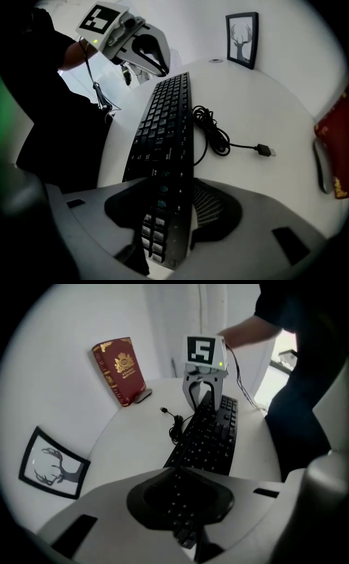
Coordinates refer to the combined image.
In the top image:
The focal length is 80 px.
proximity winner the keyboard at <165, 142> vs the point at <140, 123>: the keyboard at <165, 142>
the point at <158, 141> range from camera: 130 mm
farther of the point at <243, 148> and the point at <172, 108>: the point at <172, 108>
